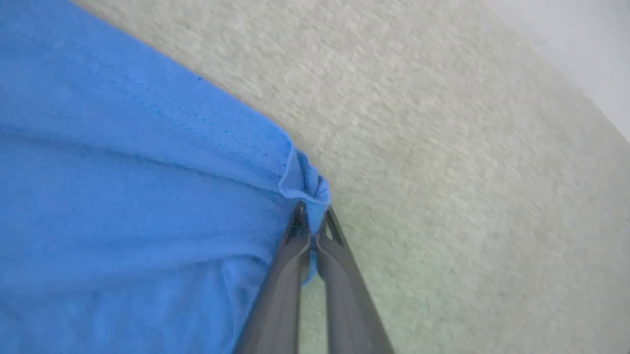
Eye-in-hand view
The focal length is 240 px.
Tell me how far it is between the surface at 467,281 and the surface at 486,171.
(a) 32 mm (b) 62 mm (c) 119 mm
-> (b) 62 mm
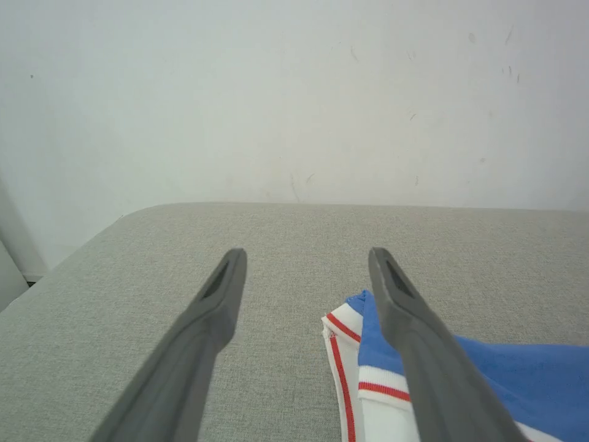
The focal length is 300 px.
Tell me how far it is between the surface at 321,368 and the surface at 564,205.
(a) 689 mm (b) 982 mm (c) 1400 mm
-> (a) 689 mm
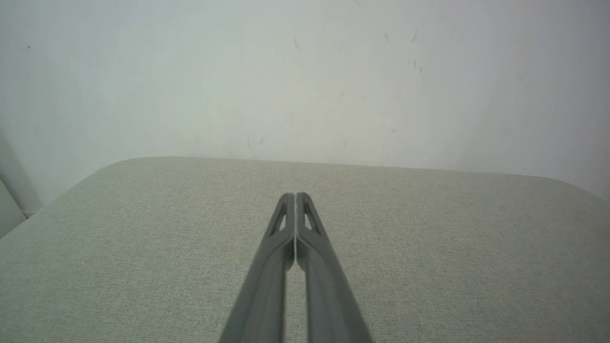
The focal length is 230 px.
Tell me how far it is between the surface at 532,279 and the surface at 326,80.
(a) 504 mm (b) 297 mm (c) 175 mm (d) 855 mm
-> (a) 504 mm
